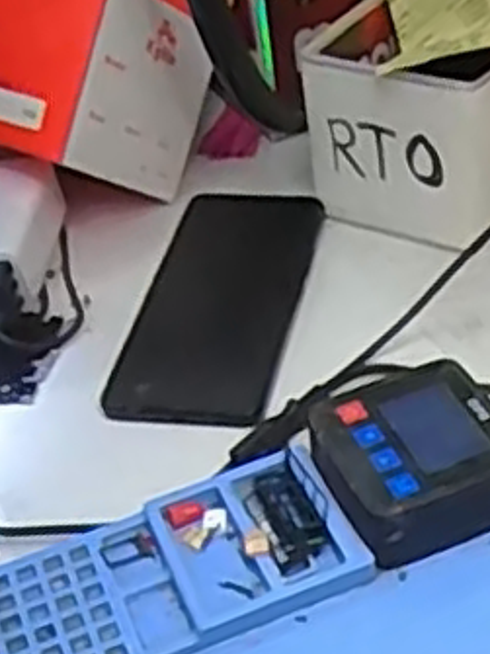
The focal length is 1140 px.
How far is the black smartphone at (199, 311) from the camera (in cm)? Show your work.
Opposite edges: (250, 195), (176, 424)
True span across the view: about 11.7 cm
Span in pixels = sqrt((250 - 176)^2 + (424 - 195)^2) = 241 px
Depth = focal length * true span / span in pixels = 1140 * 11.7 / 241 = 55.3 cm
